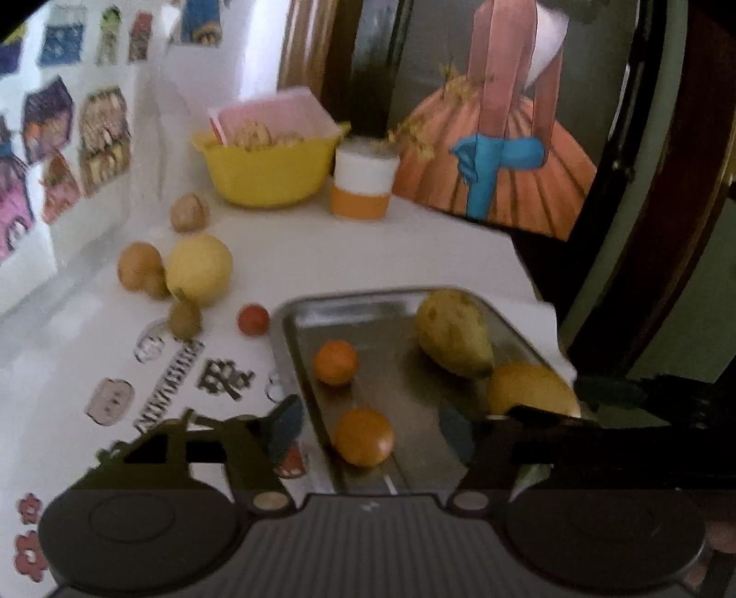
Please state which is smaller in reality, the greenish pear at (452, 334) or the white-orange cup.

The greenish pear

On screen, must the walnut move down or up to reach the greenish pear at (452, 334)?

Down

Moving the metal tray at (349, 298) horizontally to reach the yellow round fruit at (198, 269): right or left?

Left

